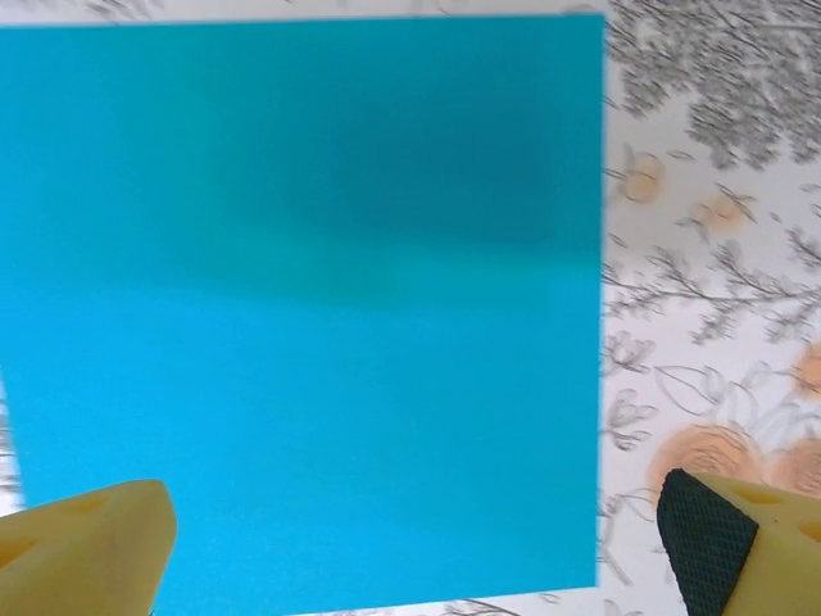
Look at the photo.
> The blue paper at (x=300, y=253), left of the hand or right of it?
Left.
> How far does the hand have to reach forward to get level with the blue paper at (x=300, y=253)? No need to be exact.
76 millimetres.
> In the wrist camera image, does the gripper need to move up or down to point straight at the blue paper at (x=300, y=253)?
Up.
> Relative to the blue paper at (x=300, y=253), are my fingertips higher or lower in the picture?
Lower.
